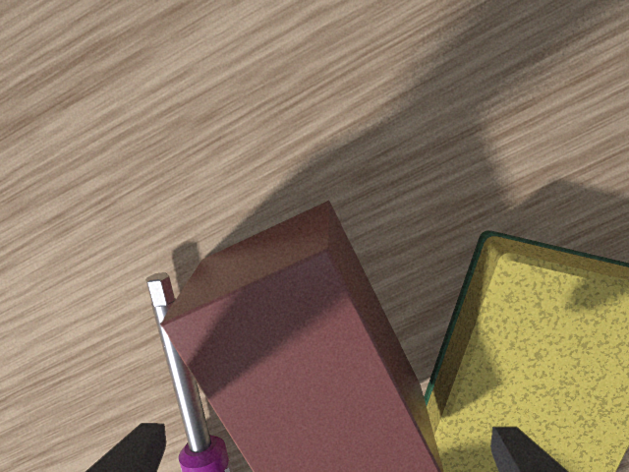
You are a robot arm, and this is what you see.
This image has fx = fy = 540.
Prompt: From the sponge @ <552, 353>, how far is the surface at <296, 152>? Tell me briefly.
Response: Roughly 11.1 cm in a straight line.

Prompt: Is the distance from the camera to the box @ <302, 354> smaller than the distance from the camera to the surface at <296, 152>?
Response: yes

Prompt: depth of the sponge @ <552, 353>
Tell me briefly.
Response: Depth: 18.1 cm.

Prompt: Which is farther from the spot the photo was taken from, the surface at <509, 196> or the surface at <298, 276>? Tell me briefly.
Response: The surface at <509, 196> lies farther out.

Prompt: How far is the screwdriver @ <200, 443> away from the surface at <146, 46>? Tell me briefly.
Response: approx 14.9 cm

